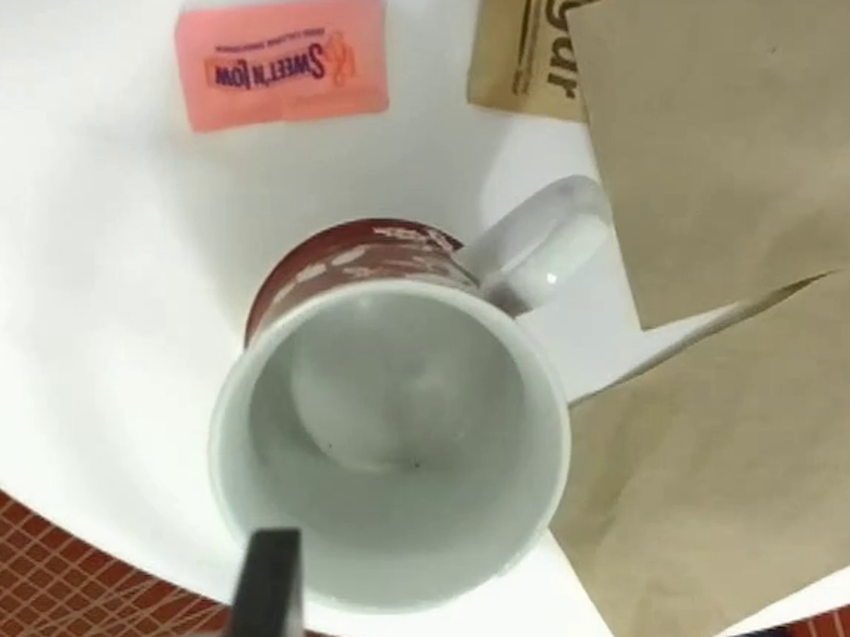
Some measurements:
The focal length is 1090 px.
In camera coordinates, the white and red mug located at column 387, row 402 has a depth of 375mm.
